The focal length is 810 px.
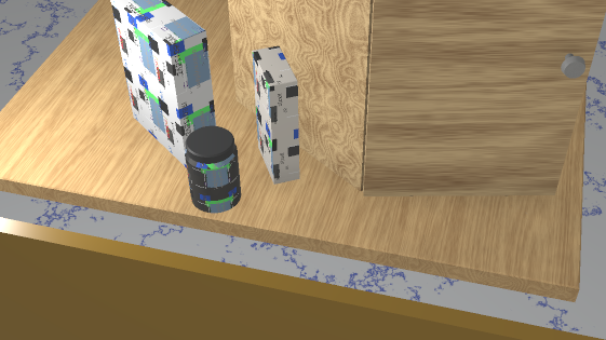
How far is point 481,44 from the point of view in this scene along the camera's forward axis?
38.24 inches

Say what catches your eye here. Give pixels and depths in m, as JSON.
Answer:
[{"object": "box", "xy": [164, 67], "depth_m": 1.092}, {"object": "jar", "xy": [213, 170], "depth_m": 1.060}]

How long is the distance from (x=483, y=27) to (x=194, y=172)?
40.9 cm

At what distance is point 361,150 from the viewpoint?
1101mm

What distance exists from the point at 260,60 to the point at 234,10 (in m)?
0.140

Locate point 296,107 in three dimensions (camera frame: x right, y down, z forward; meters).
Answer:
(-0.009, -0.084, 1.083)

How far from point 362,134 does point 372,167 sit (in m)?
0.051

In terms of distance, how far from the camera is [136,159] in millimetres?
1209

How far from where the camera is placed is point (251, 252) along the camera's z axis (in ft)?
6.435

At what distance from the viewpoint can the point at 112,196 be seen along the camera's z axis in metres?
1.148

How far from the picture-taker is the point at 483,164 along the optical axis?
1098mm

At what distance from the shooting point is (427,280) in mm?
1889

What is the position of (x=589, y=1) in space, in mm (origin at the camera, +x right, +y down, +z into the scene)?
(326, -192, 933)

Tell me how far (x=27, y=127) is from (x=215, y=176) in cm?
38.2

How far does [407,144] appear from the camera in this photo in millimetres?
1074
